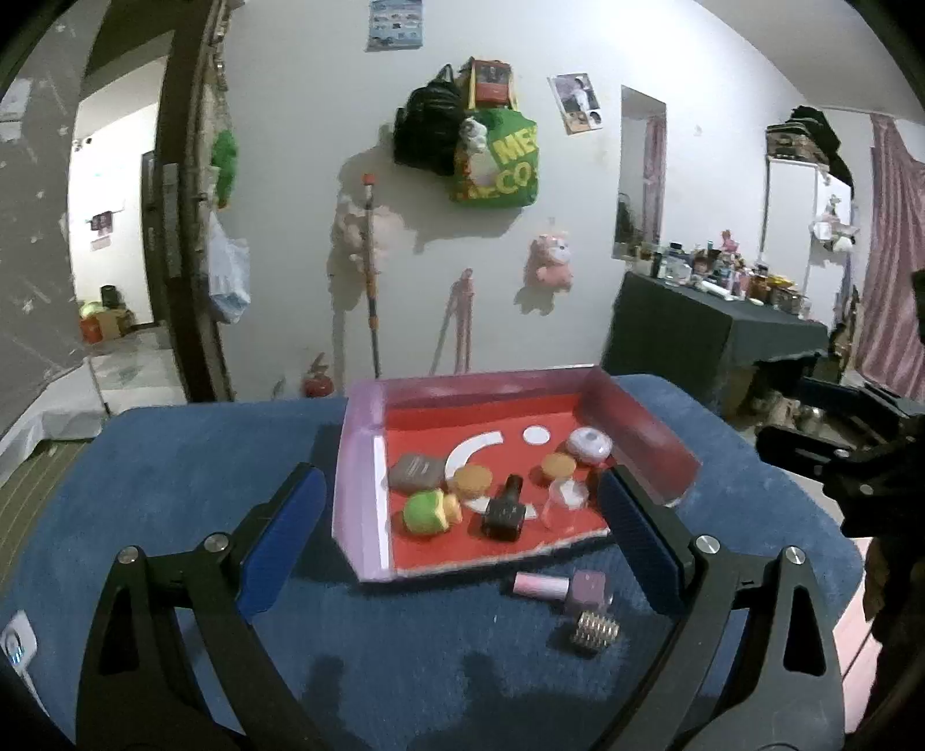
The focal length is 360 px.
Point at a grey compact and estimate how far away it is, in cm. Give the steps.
Pixel: (417, 469)
Endpoints: (388, 472), (444, 475)
Apparent size = √((444 − 388)² + (475 − 472)²) = 56 px
Real size ≈ 5.5 cm
Distance from the camera = focal length × real size ÷ apparent size = 360 × 5.5 ÷ 56 = 35.4 cm
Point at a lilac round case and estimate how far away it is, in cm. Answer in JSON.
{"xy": [588, 443], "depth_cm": 37.0}
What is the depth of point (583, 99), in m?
1.156
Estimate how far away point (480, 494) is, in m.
0.325
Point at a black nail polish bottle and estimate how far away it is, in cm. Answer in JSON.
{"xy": [504, 512], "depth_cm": 28.8}
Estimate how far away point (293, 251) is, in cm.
122.3
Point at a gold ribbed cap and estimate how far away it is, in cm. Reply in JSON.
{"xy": [596, 631], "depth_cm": 17.9}
